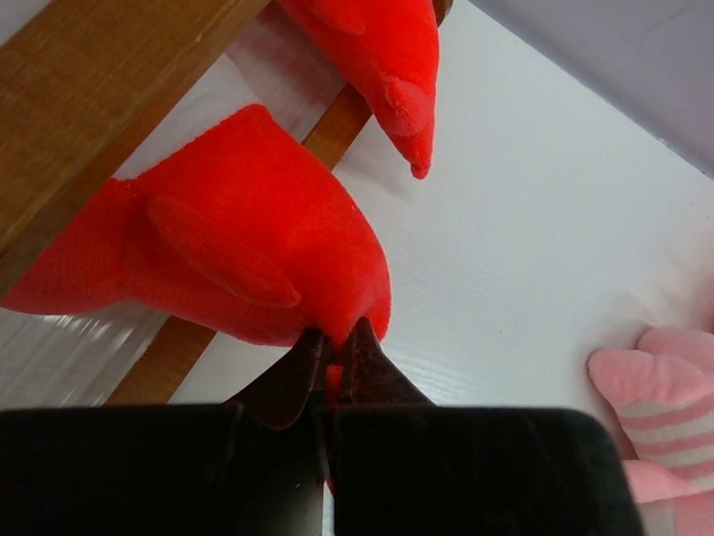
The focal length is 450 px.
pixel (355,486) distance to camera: 0.030 metres.
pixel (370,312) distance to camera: 0.142 metres.
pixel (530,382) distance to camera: 0.290 metres.
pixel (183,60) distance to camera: 0.070 metres.
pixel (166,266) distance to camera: 0.138 metres.
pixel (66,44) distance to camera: 0.064 metres.
